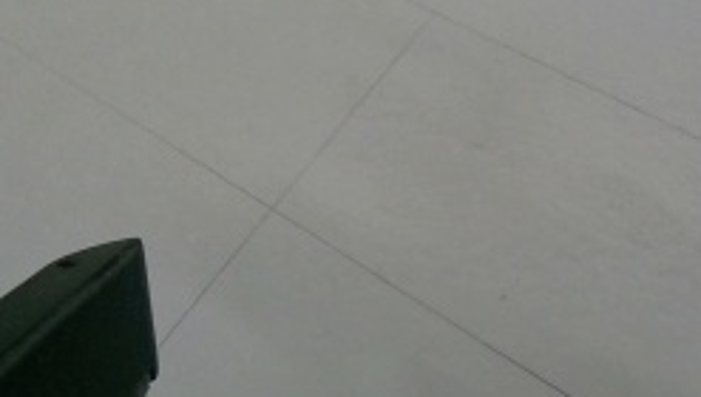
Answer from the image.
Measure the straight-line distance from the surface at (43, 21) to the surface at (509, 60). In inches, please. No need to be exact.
About 7 inches, straight-line.
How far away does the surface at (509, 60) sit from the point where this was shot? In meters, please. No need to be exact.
The camera is 0.21 meters from the surface at (509, 60).
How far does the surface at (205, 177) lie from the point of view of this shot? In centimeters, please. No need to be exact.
20 centimeters, roughly.
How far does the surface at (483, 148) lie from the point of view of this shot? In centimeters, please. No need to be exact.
About 20 centimeters from the camera.
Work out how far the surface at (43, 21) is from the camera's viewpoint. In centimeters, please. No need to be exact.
Roughly 24 centimeters from the viewpoint.
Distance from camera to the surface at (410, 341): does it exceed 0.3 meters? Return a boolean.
False
